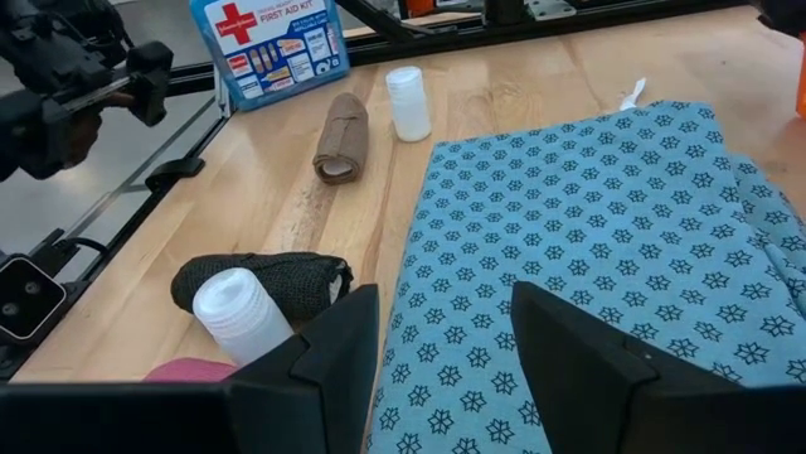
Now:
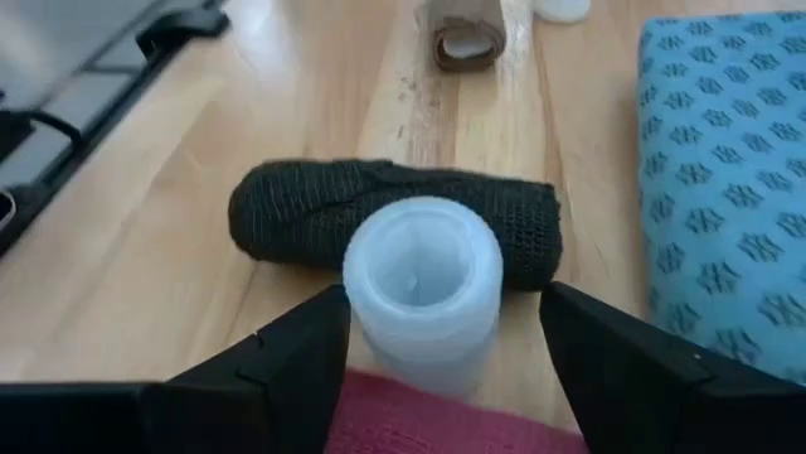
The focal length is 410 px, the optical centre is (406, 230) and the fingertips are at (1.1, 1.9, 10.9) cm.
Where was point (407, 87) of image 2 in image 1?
[304, 197]
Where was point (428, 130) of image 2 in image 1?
[310, 224]
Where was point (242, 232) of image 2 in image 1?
[180, 300]
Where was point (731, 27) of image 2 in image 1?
[471, 145]
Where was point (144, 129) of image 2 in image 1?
[143, 241]
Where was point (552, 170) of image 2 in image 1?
[373, 242]
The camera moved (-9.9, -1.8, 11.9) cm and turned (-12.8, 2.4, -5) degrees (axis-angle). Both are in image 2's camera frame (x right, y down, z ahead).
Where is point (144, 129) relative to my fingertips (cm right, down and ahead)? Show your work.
Same point in image 1: (143, 241)
Lens distortion: too large to triangulate
Depth by eye ≈ 17.5 cm
Right of the camera = (x - centre x) · depth / focal length = (144 - 406) · 17.5 / 410 = -11.2 cm
Down from the camera = (y - centre y) · depth / focal length = (129 - 230) · 17.5 / 410 = -4.3 cm
From the fingertips = (right, down, depth) - fingertips = (-11.2, -4.3, 17.5) - (1.1, 1.9, 10.9) = (-12.3, -6.2, 6.6) cm
Between the fingers? no
